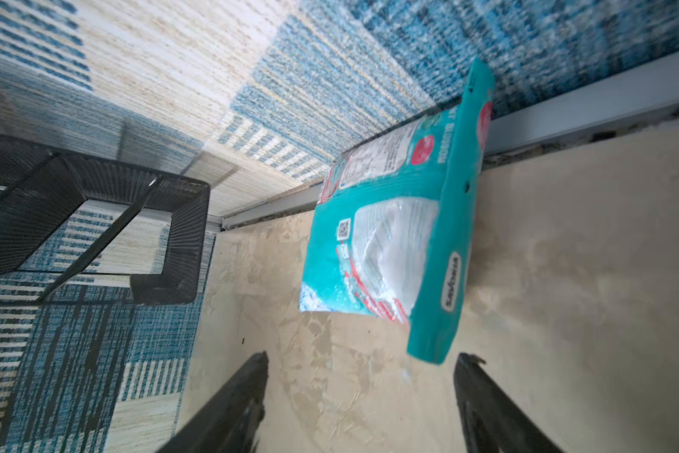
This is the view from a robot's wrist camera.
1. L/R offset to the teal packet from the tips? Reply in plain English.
The lateral offset of the teal packet from the gripper fingertips is 1.3 centimeters to the right.
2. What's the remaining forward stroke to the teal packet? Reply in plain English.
Projected onto the approach axis, the distance from the fingertips to the teal packet comes to 4.8 centimeters.
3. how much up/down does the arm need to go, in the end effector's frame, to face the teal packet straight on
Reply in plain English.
To bring the jaws onto the teal packet vertically in the wrist view, the gripper should travel 1.6 centimeters up.
